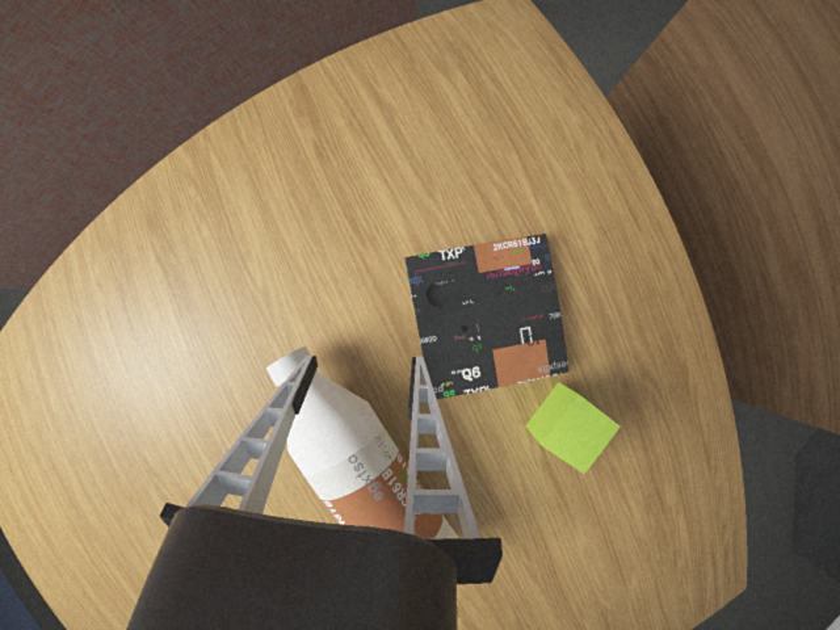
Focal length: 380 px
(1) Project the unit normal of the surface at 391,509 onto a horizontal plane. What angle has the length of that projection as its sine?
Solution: 29°
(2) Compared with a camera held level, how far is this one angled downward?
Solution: 88°
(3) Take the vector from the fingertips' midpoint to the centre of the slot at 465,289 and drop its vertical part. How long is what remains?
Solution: 2.5 inches
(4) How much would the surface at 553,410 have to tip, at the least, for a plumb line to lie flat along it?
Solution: 0°
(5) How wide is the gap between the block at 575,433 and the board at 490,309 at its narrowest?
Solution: 0.3 inches
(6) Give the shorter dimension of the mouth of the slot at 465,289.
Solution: 0.7 inches
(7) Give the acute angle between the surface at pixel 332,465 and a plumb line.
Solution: 87°
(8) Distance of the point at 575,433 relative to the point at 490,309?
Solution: 3.9 inches
